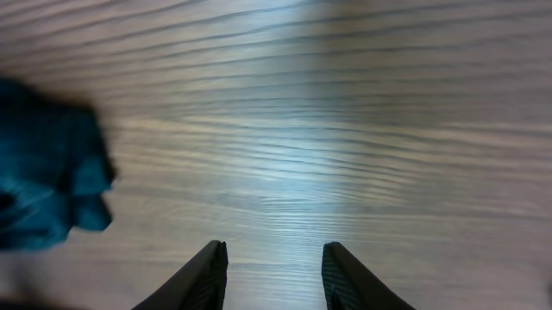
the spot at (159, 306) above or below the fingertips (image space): below
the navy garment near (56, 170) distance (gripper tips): 6.8 inches
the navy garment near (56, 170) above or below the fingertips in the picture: above
